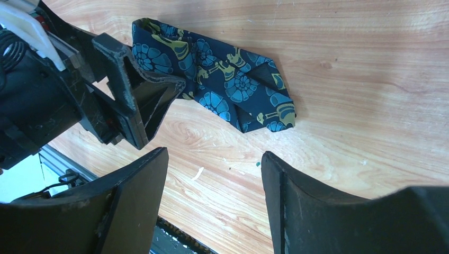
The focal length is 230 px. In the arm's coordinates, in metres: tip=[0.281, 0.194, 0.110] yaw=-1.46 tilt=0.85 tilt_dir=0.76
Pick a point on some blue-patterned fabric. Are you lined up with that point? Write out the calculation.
Blue-patterned fabric: at (234, 82)
Where the gripper would land, going straight down: (266, 127)
Error right in the image ≈ -0.034 m
Error up in the image ≈ 0.042 m
Image right, in the arm's axes = (cos(yaw), sin(yaw)) = (cos(-1.46), sin(-1.46)) = (0.111, -0.994)
Image up, in the arm's axes = (-sin(yaw), cos(yaw)) = (0.994, 0.111)
Move = error right × image right + error up × image up = -0.034 × (0.111, -0.994) + 0.042 × (0.994, 0.111) = (0.038, 0.038) m
Target = tip + move = (0.281, 0.194) + (0.038, 0.038) = (0.319, 0.232) m
Distance to move = √(0.038² + 0.038²) = 0.054 m
Lined up (within 0.02 m)? 0.054 ≥ 0.02, so no
